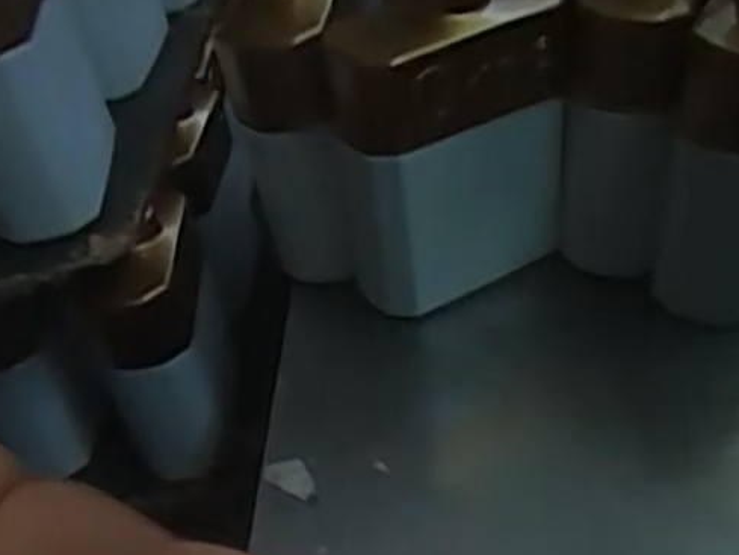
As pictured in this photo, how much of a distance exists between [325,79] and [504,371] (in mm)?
155

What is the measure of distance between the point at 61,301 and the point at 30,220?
0.197 ft

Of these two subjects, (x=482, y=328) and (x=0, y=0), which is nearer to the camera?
(x=0, y=0)

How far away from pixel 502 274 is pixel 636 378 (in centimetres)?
8.7

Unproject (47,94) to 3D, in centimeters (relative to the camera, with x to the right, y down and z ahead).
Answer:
(-14.9, -8.4, 47.9)

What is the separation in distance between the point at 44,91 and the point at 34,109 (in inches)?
0.56

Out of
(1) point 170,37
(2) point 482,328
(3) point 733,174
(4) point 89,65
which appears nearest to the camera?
(3) point 733,174

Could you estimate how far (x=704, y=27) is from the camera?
382 millimetres

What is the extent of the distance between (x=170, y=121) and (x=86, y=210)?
0.139 meters

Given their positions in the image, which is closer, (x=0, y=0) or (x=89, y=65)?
(x=0, y=0)

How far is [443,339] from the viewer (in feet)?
1.544

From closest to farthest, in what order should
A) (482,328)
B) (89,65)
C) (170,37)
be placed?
(482,328) → (89,65) → (170,37)

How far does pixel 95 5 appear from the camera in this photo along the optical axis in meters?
0.538

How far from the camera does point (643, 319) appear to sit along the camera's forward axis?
0.478 m

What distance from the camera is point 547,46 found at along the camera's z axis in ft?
1.396

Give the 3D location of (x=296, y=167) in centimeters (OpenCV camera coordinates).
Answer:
(-3.3, -5.1, 47.2)

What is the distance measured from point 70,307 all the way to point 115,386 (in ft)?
0.170

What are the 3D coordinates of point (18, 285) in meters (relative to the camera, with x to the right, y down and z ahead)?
(-0.159, 0.004, 0.464)

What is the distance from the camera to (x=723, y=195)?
437 mm

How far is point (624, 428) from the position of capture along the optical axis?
438 millimetres

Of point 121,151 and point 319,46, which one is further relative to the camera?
point 121,151

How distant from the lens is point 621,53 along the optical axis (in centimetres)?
41.4

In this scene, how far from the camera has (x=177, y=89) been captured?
0.621 metres
